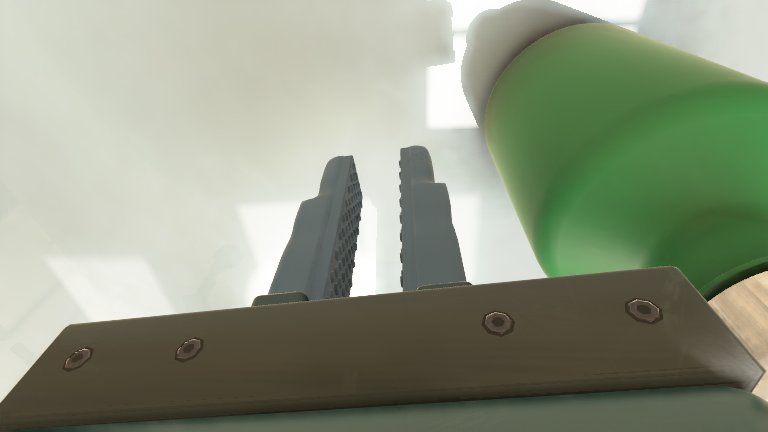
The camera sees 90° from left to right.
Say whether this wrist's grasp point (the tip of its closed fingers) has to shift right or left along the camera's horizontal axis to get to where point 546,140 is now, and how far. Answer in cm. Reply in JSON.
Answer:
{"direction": "right", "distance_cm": 5.8}

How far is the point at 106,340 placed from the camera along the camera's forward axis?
0.228 feet

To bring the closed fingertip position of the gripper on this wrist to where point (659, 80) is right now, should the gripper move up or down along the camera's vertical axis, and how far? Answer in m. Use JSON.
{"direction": "up", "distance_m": 0.024}

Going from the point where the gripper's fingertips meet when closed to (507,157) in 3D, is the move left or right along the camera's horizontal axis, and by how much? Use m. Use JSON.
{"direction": "right", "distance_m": 0.054}

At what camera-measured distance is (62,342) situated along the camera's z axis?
0.07m

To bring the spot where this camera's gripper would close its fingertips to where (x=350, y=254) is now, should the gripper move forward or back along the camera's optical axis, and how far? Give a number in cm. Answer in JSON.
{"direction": "back", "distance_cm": 3.3}

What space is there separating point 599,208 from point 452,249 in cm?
5.4

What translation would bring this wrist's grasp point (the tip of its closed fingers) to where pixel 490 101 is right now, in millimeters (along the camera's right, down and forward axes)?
(56, -43, 49)

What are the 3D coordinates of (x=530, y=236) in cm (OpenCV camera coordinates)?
(5.4, 0.7, 14.1)

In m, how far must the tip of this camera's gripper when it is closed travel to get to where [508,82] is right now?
0.08

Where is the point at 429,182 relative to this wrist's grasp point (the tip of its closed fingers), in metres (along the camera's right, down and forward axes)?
(0.015, 0.006, -0.032)

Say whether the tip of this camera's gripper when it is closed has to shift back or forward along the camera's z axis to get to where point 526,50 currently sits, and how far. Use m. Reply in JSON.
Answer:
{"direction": "forward", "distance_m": 0.035}

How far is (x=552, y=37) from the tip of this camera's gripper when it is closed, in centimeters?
10.7

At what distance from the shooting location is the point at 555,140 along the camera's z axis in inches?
5.13

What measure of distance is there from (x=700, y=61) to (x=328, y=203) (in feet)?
0.41

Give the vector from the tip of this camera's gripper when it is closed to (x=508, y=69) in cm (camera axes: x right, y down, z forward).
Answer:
(6.3, -5.6, 4.0)

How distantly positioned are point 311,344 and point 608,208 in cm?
9.7

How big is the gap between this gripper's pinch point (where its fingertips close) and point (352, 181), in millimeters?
17

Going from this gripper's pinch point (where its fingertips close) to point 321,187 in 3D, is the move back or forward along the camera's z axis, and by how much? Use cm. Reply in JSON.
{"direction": "back", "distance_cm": 2.1}

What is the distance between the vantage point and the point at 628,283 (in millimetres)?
61
